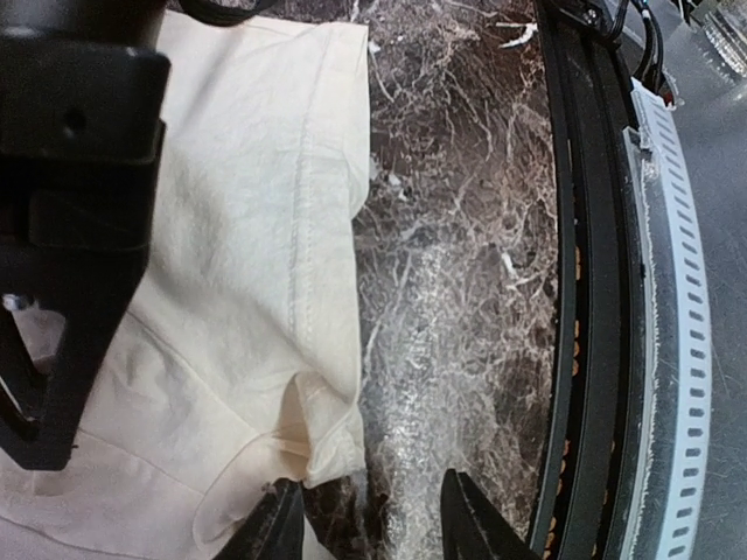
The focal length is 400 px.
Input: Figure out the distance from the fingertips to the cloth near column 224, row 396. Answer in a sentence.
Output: The gap is 48 mm.
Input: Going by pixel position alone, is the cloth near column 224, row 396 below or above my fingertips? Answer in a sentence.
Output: In the picture, the cloth near column 224, row 396 is above the fingertips.
